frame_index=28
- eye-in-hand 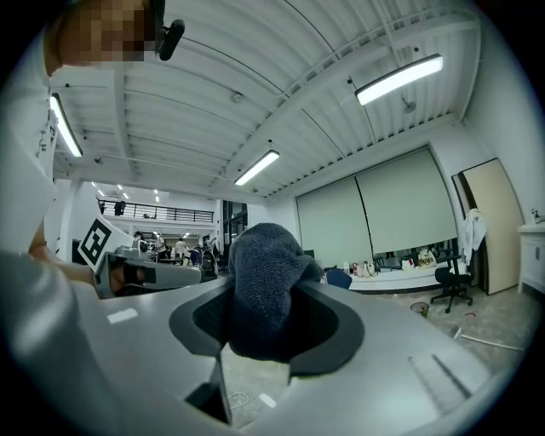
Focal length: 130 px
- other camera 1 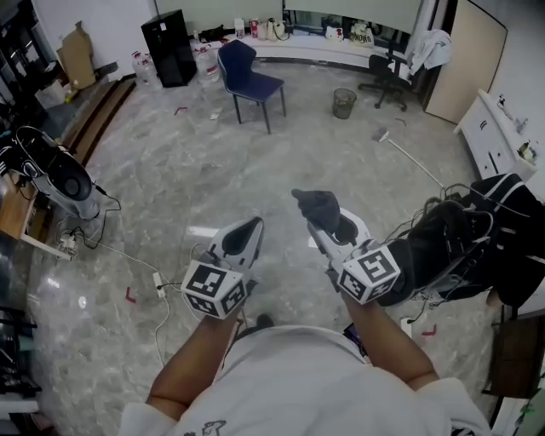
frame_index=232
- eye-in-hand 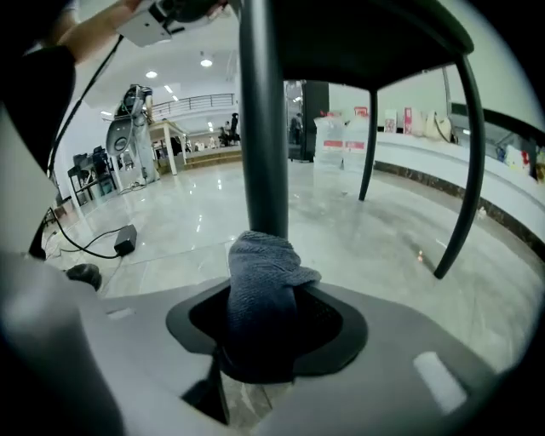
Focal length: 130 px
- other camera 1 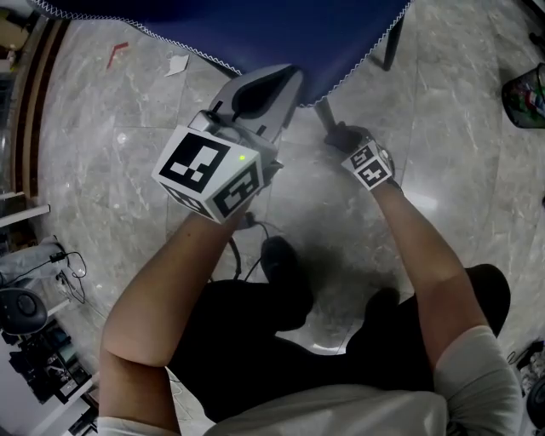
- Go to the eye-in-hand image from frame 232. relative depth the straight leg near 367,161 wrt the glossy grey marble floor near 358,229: 0.2 ft.
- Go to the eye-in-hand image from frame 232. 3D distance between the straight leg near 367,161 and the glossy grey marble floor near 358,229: 0.8 ft.
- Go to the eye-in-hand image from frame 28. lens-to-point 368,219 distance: 7.8 ft.
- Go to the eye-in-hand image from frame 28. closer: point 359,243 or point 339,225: Point 359,243.
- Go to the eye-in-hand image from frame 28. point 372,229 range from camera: 7.5 ft.
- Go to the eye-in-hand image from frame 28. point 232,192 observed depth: 12.5 ft.
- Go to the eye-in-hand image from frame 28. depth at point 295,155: 8.1 ft.
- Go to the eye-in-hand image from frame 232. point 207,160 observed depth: 6.6 ft.
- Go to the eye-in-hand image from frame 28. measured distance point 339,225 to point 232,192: 10.3 ft.
